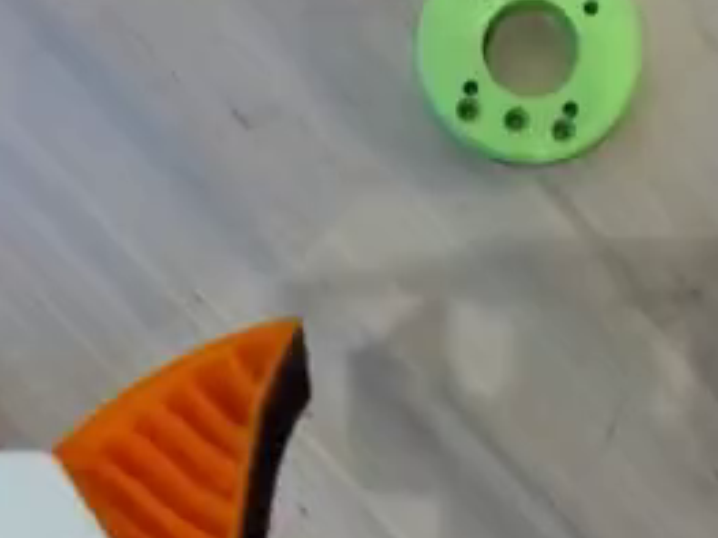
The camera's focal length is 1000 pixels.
**Question:** Guess how far the spot at (397, 143) is from the lens. Roughly is fine.
**Answer:** 42 cm.

**Question:** Is the spot at (642, 441) more distant from the camera than 20 cm?
**Answer:** Yes.

**Question:** From where this photo was taken, how far away is the spot at (146, 94)? Roughly is fine.
**Answer:** 42 cm.

**Question:** Along the viewing direction, how far away is the spot at (667, 236)? Roughly is fine.
**Answer:** 41 cm.

**Question:** how far away is the spot at (170, 34) from the spot at (397, 143)
Roughly is fine.
**Answer:** 10 cm.

**Question:** Where along the depth axis is the spot at (692, 143), counting from the camera? Roughly is fine.
**Answer:** 40 cm.

